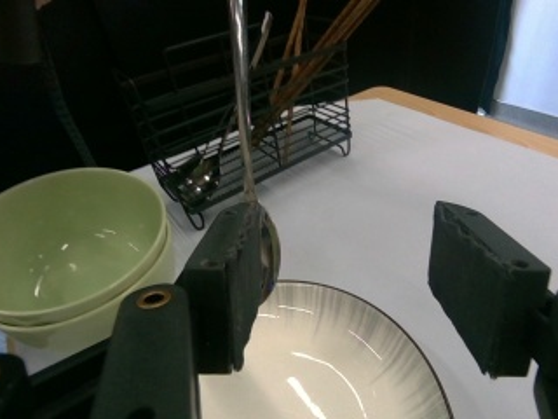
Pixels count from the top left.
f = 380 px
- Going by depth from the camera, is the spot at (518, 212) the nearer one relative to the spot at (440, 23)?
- yep
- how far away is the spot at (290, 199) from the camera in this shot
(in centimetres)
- 39.0 centimetres
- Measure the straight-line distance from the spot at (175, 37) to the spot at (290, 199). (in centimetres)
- 89.5 centimetres
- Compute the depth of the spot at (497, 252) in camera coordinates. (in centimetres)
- 6.9 centimetres
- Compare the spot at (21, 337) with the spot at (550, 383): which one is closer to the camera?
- the spot at (550, 383)
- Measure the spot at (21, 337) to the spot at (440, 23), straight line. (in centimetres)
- 150.5 centimetres
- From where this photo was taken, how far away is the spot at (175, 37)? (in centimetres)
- 108.7 centimetres
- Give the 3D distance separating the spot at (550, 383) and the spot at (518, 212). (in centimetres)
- 31.5 centimetres
